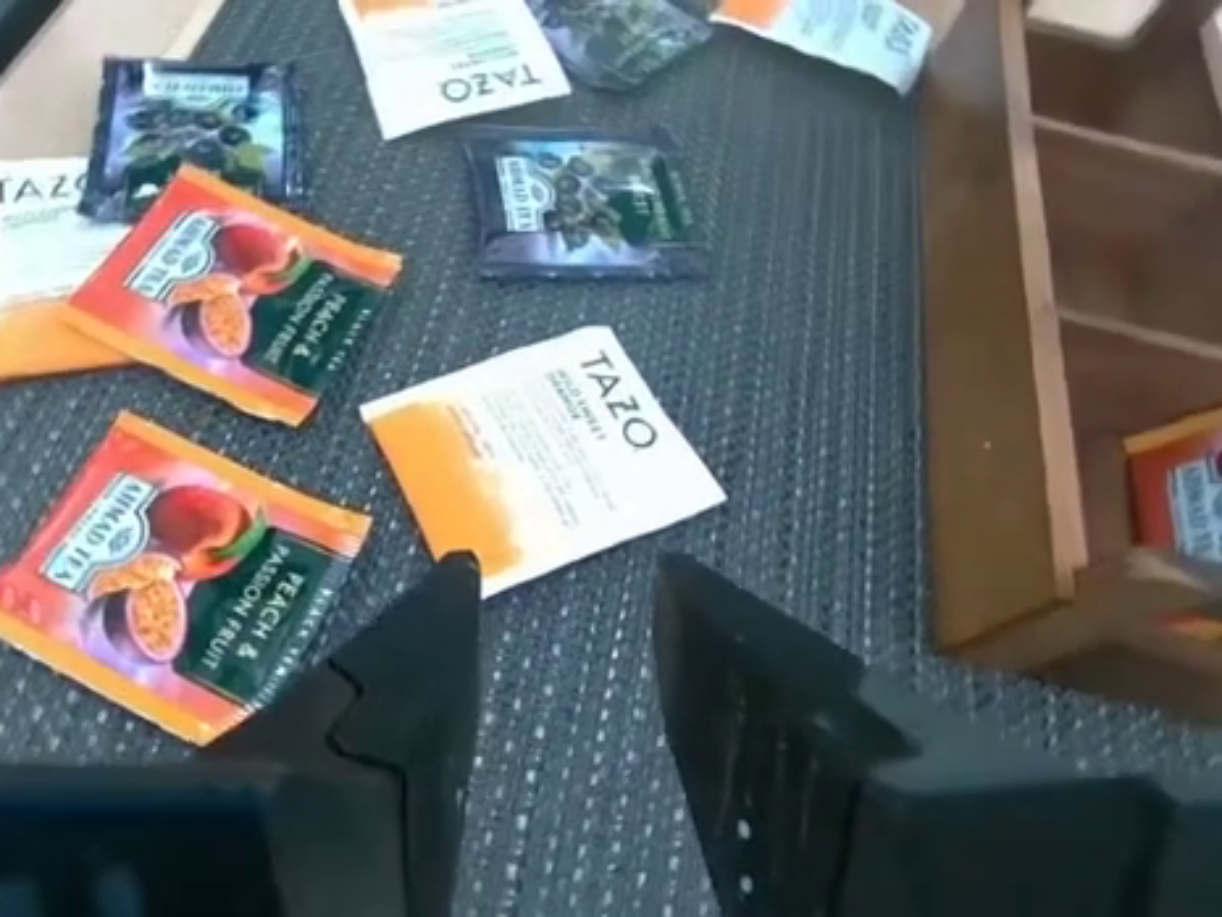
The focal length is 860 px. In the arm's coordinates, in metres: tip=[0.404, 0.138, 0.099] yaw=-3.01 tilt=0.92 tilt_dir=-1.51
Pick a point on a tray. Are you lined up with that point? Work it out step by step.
Tray: pixel (1118, 342)
Where the gripper would land if lowered straight down: (490, 786)
Gap right in the image ≈ 0.161 m
Gap up in the image ≈ 0.105 m
Image right, in the arm's axes = (cos(yaw), sin(yaw)) = (cos(-3.01), sin(-3.01)) = (-0.991, -0.131)
Image up, in the arm's axes = (-sin(yaw), cos(yaw)) = (0.131, -0.991)
Move = gap right × image right + gap up × image up = 0.161 × (-0.991, -0.131) + 0.105 × (0.131, -0.991) = (-0.146, -0.125) m
Target = tip + move = (0.404, 0.138) + (-0.146, -0.125) = (0.258, 0.013) m
Length of the move = √((-0.146)² + (-0.125)²) = 0.192 m
Lined up (within 0.02 m)? 0.192 ≥ 0.02, so no
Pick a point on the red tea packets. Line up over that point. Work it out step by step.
Red tea packets: pixel (161, 571)
Where the gripper would land if lowered straight down: (490, 786)
Gap right in the image ≈ -0.082 m
Gap up in the image ≈ 0.047 m
Image right, in the arm's axes = (cos(yaw), sin(yaw)) = (cos(-3.01), sin(-3.01)) = (-0.991, -0.131)
Image up, in the arm's axes = (-sin(yaw), cos(yaw)) = (0.131, -0.991)
Move = gap right × image right + gap up × image up = -0.082 × (-0.991, -0.131) + 0.047 × (0.131, -0.991) = (0.087, -0.036) m
Target = tip + move = (0.404, 0.138) + (0.087, -0.036) = (0.491, 0.102) m
Length of the move = √(0.087² + (-0.036)²) = 0.094 m
Lined up to begin with (within 0.02 m)? 0.094 ≥ 0.02, so no
